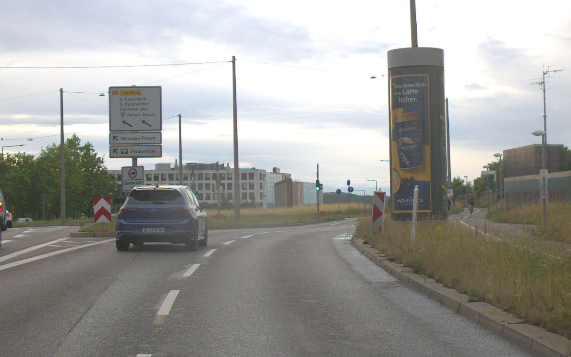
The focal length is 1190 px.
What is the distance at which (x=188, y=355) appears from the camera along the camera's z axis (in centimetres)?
1052

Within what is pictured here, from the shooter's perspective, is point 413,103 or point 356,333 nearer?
point 356,333

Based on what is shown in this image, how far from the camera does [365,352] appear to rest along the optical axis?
35.0 ft

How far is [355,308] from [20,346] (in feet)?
15.9

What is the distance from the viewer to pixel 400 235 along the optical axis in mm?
25247

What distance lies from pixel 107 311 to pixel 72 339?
2.66 metres

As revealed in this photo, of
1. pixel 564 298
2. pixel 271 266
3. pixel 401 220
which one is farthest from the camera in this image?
pixel 401 220

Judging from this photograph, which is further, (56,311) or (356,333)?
(56,311)

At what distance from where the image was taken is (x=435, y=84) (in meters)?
29.7

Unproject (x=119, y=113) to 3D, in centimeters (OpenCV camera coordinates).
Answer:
(-662, -257, 4751)

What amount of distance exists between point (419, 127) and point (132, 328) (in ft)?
60.3

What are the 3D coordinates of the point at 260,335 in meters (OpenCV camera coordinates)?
(-0.24, 1.54, 11.79)

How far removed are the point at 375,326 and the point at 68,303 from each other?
4.29 meters

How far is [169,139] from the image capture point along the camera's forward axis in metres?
47.8

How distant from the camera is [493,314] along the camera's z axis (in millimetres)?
12725

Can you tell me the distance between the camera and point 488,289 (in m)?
14.2

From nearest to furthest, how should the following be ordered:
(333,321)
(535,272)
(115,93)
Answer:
(333,321), (535,272), (115,93)

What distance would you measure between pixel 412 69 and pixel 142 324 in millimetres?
18269

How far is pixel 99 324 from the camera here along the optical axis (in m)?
12.6

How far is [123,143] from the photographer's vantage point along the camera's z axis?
157 feet

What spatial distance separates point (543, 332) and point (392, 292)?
5910 mm

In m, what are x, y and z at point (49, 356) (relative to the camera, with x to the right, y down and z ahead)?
(-2.05, 1.54, 10.38)

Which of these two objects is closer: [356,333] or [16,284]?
[356,333]
